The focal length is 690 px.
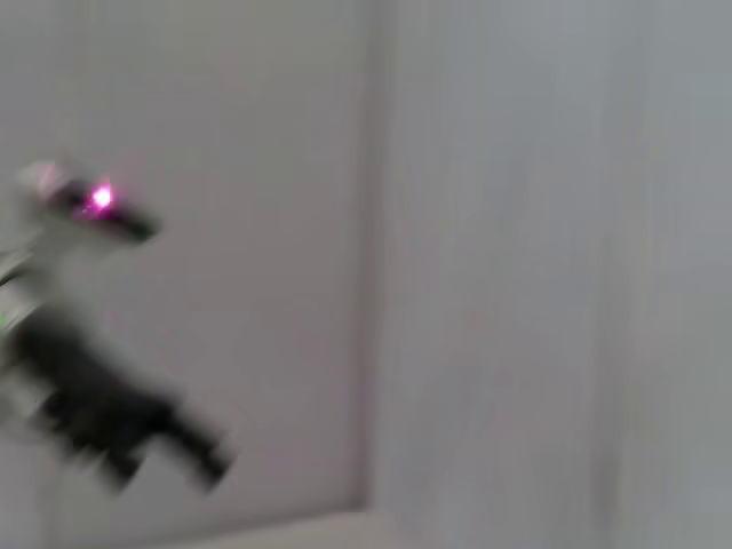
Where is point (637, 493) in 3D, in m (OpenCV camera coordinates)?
(0.208, 0.171, 0.551)

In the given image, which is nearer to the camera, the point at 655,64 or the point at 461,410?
the point at 655,64

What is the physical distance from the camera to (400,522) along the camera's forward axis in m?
0.863

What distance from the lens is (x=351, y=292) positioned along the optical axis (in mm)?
868

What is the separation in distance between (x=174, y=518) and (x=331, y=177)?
1.441 feet

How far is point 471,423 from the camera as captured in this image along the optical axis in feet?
2.481

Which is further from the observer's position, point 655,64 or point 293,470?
point 293,470

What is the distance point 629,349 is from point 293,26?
52.1 cm

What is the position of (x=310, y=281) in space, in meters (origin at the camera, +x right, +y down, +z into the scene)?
(-0.077, 0.007, 0.846)

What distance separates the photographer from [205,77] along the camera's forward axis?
2.548 ft

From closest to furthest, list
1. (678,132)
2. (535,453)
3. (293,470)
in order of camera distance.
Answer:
(678,132) < (535,453) < (293,470)

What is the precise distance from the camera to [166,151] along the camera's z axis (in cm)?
76.8

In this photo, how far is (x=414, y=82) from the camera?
0.880 m

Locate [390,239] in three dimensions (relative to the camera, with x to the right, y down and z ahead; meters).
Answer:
(0.022, -0.047, 0.887)

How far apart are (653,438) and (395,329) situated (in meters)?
0.407

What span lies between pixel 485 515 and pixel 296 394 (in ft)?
0.871

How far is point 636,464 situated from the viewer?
0.551m

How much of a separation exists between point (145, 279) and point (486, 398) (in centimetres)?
39.5

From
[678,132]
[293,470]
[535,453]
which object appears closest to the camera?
[678,132]

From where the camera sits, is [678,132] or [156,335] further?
[156,335]

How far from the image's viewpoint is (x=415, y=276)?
87.2 centimetres

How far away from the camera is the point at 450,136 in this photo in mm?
808

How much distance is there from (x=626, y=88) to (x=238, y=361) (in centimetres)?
51.1
